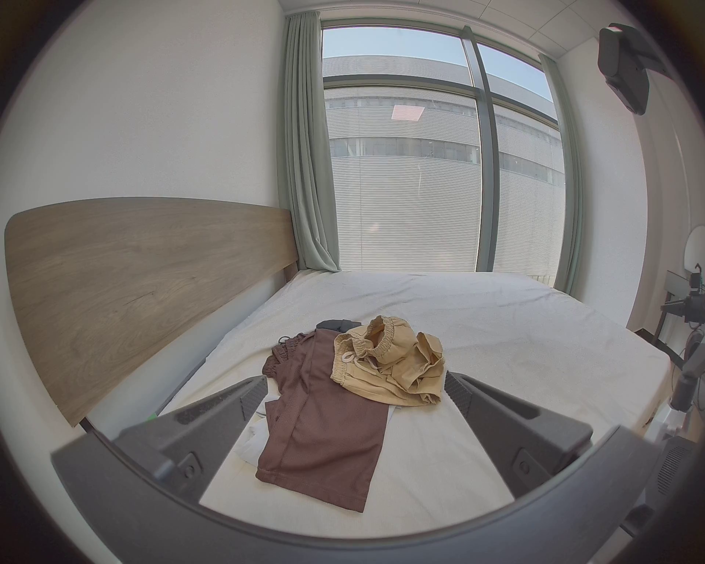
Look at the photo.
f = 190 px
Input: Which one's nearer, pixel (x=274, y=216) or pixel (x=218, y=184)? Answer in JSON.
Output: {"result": "pixel (x=218, y=184)"}
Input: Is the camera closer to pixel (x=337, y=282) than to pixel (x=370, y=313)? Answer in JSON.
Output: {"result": false}
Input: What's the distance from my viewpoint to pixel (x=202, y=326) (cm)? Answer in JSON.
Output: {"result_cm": 54.9}
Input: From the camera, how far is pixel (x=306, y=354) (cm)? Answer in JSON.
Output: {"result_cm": 44.7}
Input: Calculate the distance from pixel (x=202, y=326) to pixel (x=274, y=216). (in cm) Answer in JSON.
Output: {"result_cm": 78.2}
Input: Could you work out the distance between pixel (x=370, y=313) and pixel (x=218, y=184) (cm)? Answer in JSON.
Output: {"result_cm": 83.0}
